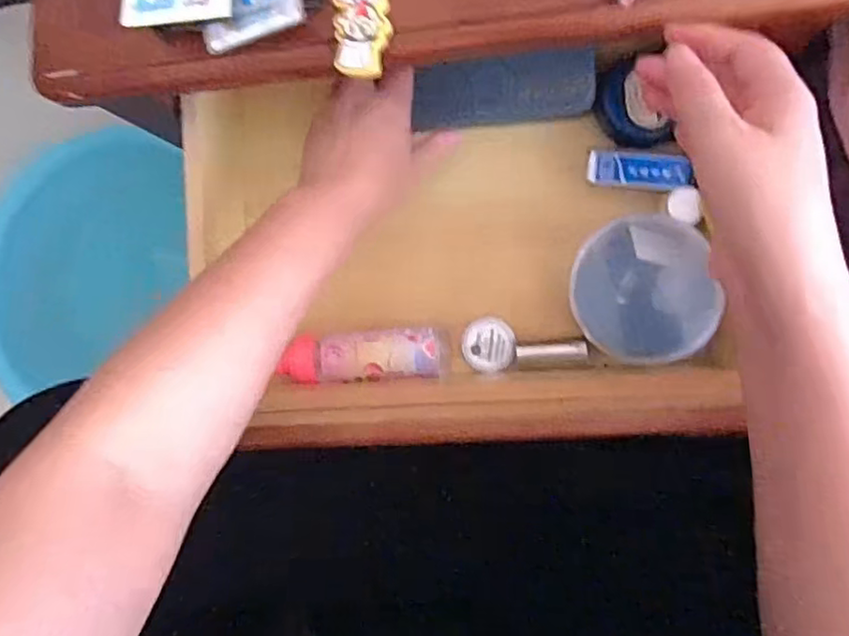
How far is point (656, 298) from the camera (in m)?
0.424
